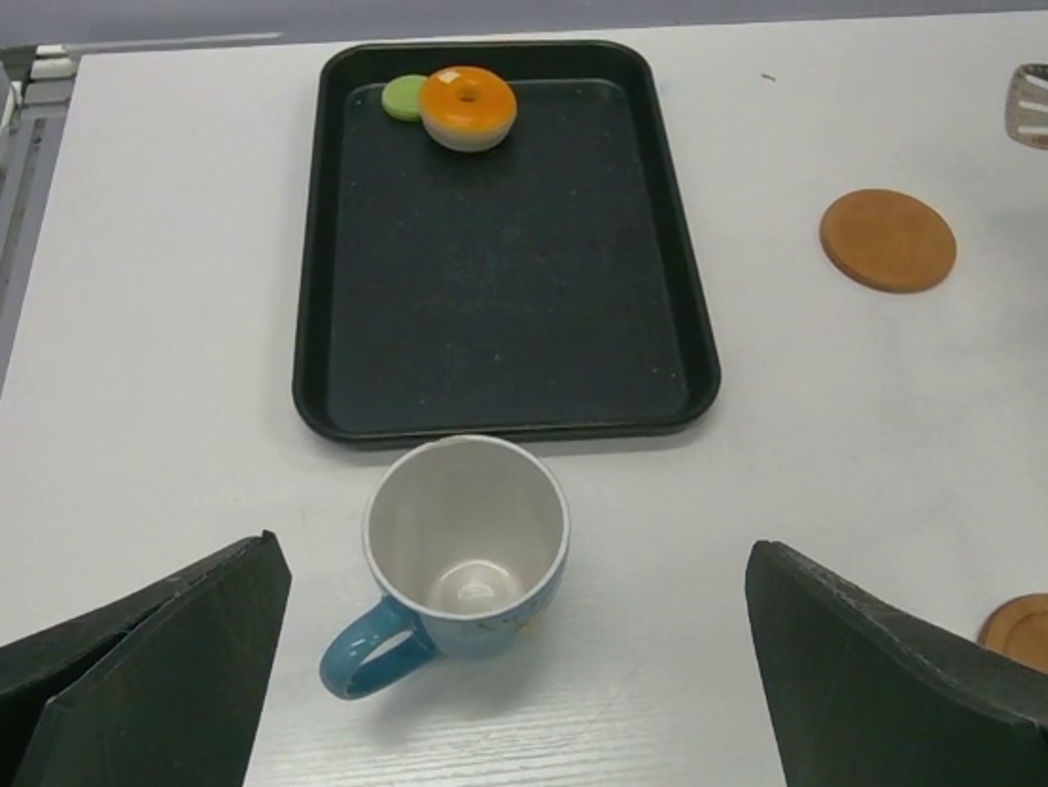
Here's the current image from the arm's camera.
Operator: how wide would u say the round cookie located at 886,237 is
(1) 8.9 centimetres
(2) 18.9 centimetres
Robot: 1
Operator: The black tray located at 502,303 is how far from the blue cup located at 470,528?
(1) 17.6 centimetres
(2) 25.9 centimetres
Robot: 1
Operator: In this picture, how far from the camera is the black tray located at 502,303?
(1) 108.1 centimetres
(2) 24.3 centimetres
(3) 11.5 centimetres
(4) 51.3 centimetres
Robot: 4
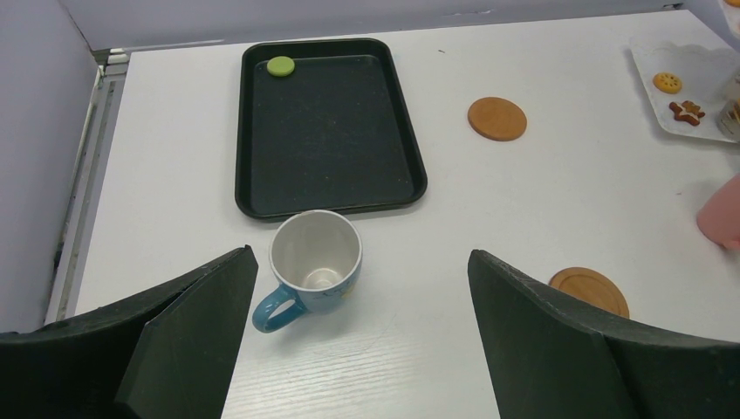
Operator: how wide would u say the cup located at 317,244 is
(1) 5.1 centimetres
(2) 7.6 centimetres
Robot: 2
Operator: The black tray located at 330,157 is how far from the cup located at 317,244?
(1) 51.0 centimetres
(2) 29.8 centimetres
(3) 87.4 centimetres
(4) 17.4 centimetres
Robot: 4
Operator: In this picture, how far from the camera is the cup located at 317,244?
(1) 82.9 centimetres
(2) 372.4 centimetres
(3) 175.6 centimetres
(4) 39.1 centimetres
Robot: 4
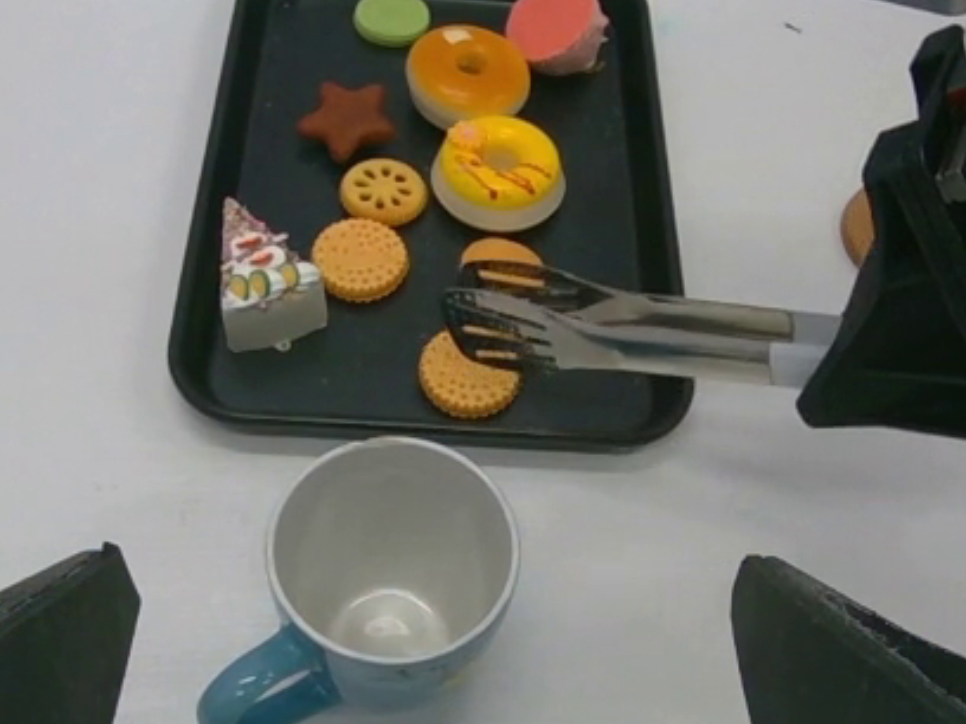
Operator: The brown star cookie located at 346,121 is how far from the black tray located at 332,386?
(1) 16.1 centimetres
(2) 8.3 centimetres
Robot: 1
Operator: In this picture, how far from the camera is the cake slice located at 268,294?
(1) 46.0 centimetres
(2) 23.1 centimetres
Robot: 1
